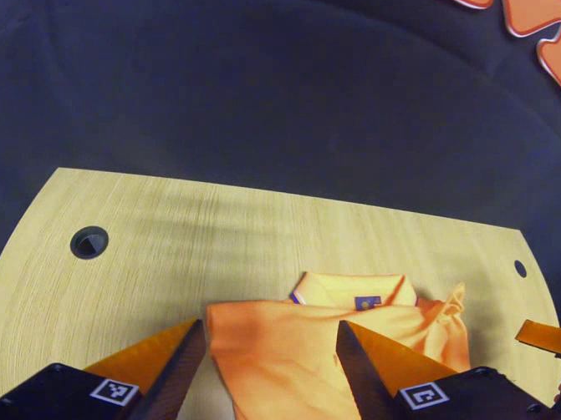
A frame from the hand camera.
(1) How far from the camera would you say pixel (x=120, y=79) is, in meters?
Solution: about 0.247 meters
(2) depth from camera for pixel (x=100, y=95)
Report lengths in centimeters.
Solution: about 25.9 centimeters
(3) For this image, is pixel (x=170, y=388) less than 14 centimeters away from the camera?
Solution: yes
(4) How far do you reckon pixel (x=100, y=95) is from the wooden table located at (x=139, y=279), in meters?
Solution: about 0.272 meters
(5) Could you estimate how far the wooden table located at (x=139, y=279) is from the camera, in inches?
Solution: about 10.6 inches
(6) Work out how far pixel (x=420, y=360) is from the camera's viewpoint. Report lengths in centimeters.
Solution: about 9.0 centimeters
